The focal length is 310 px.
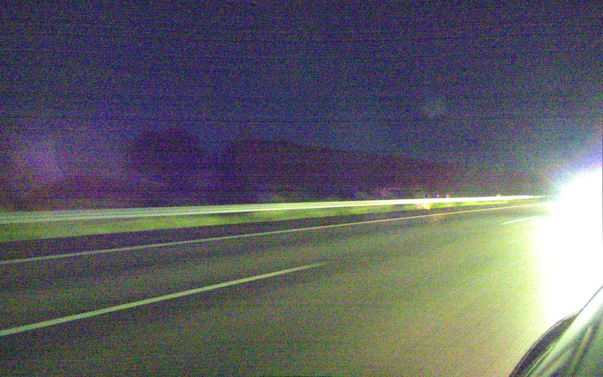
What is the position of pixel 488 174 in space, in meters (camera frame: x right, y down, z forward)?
(28.92, -1.57, 47.11)

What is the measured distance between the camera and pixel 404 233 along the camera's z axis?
33.1 ft

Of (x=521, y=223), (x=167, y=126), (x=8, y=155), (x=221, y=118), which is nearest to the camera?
(x=521, y=223)

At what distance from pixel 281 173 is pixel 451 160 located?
27.3 meters

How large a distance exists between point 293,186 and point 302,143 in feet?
10.9

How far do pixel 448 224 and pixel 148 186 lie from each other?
119 feet

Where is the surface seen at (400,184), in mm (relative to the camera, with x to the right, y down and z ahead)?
(10606, -50, 32061)

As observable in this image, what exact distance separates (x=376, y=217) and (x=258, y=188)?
8.39m

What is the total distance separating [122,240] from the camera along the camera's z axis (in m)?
8.55

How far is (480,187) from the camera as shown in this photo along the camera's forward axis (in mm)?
44735

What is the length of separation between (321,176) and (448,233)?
15088mm

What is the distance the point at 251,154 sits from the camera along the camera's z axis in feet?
67.8

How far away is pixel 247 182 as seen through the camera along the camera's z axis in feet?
67.3

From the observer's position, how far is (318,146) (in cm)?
2455

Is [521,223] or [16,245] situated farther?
[521,223]

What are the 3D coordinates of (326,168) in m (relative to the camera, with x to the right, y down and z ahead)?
(2.35, -1.30, 25.13)

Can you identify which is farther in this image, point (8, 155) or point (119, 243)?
point (8, 155)

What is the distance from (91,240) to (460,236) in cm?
1071

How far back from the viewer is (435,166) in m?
36.6

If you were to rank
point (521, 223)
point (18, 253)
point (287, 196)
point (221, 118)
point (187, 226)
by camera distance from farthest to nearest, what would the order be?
point (287, 196) > point (221, 118) > point (521, 223) > point (187, 226) > point (18, 253)

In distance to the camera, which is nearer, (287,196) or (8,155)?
(287,196)

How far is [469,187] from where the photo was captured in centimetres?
4096

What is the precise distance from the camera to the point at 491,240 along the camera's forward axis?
29.1 feet
